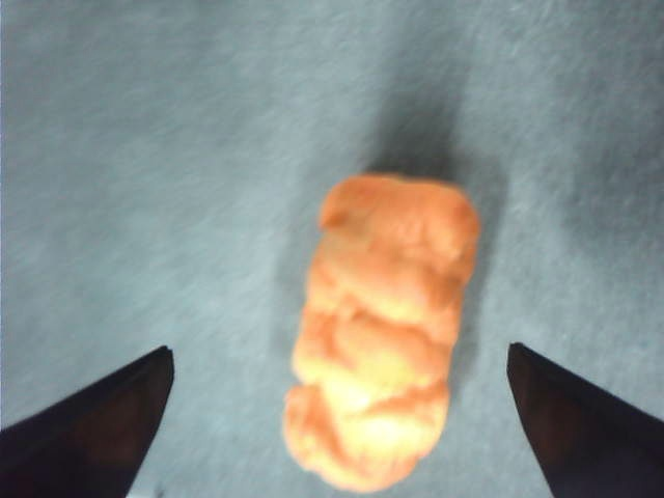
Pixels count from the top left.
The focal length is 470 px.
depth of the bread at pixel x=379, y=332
Around 6.2 inches.
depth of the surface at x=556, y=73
Around 6.7 inches.
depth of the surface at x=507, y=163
Around 7.0 inches.
